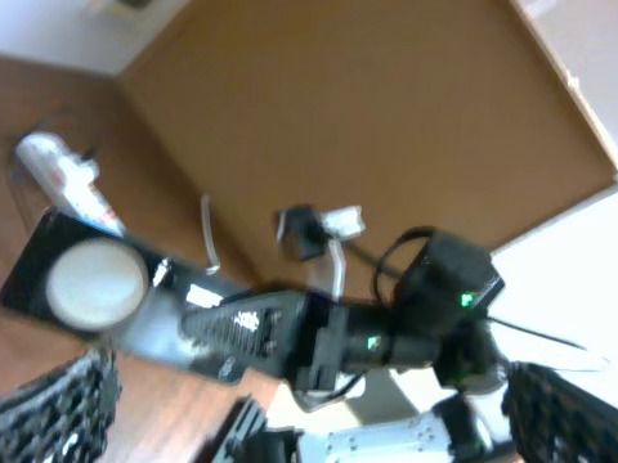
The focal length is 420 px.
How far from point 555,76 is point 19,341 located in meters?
0.98

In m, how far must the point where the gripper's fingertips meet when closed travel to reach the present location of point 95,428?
0.05

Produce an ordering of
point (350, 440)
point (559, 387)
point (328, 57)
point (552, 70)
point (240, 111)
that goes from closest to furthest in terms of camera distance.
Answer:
point (559, 387) < point (350, 440) < point (552, 70) < point (328, 57) < point (240, 111)

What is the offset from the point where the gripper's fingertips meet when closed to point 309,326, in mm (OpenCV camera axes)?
(-1, 34, 206)

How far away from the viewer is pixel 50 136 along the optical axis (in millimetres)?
730

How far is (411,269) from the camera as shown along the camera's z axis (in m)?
0.32

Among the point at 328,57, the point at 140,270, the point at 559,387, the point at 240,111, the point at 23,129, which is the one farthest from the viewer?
the point at 240,111

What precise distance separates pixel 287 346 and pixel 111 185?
631 mm

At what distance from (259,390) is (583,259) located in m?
2.31

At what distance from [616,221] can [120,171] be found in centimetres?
254.6

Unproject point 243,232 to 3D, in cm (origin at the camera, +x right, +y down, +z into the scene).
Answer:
(-15.9, 0.2, 103.5)

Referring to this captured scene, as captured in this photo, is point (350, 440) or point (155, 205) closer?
point (350, 440)

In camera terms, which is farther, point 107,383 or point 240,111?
point 240,111

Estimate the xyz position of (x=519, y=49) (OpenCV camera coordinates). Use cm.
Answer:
(41.5, -36.0, 80.8)

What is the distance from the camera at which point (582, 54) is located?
2.12 m

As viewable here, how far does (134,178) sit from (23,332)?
434 mm

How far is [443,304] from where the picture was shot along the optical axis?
29.8cm

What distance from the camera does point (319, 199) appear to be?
965 millimetres

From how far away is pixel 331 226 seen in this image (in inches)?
12.52

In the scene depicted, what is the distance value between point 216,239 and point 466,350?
2.428 feet

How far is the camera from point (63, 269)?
0.863ft

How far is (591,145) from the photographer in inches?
31.79

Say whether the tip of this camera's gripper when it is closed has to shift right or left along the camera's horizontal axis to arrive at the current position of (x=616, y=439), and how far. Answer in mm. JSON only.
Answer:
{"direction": "right", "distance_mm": 47}

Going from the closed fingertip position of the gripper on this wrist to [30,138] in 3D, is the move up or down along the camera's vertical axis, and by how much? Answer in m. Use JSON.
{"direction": "up", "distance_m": 0.179}

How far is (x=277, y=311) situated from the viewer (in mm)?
298

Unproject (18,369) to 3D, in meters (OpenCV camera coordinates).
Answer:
(-0.324, 0.155, 0.471)

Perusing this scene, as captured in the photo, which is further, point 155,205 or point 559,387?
point 155,205
